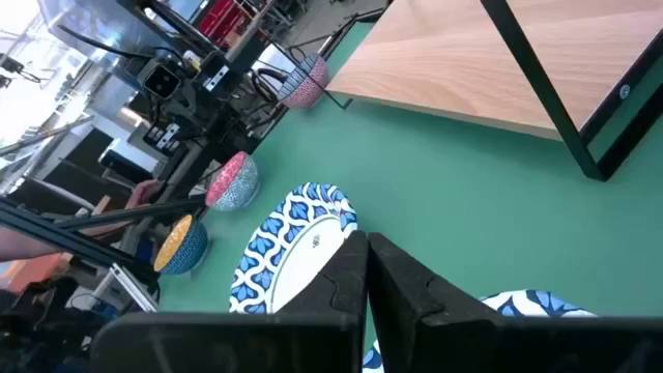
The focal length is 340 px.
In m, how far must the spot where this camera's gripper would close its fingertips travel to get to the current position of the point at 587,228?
0.164

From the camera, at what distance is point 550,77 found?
22.2 cm

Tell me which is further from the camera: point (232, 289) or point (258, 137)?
point (258, 137)

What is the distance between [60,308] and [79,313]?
0.041 metres

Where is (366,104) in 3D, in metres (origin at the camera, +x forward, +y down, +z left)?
(0.511, -0.127, -0.046)

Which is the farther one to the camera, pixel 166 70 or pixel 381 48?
pixel 166 70

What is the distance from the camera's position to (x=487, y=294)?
219 mm

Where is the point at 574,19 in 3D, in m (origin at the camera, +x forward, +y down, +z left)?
(0.236, -0.120, -0.168)

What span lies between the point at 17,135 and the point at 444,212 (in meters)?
4.714

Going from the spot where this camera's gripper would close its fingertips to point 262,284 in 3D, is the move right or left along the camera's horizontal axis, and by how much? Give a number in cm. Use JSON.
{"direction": "left", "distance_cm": 9.6}

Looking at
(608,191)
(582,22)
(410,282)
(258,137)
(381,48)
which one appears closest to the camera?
(410,282)

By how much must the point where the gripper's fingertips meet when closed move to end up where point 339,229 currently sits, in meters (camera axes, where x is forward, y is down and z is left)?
(0.260, 0.026, 0.007)

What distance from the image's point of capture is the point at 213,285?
0.542 meters

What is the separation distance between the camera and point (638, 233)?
178 mm

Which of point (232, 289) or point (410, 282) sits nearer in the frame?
point (410, 282)

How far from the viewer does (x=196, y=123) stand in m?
0.562

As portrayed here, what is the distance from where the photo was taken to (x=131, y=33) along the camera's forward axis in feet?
3.171

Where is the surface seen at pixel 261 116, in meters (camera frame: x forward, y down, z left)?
(0.785, -0.167, 0.172)

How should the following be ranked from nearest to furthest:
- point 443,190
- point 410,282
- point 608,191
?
point 410,282
point 608,191
point 443,190

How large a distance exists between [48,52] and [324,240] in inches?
179.01

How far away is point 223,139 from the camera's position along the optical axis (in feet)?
2.423

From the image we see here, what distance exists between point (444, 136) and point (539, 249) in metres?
0.160

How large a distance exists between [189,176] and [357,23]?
0.704 metres

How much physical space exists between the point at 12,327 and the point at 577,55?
43.29 inches

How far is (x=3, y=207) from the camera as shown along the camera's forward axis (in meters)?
0.618

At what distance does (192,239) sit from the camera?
0.623 meters

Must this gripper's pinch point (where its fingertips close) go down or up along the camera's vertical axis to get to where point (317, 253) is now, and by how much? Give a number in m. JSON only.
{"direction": "down", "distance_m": 0.054}
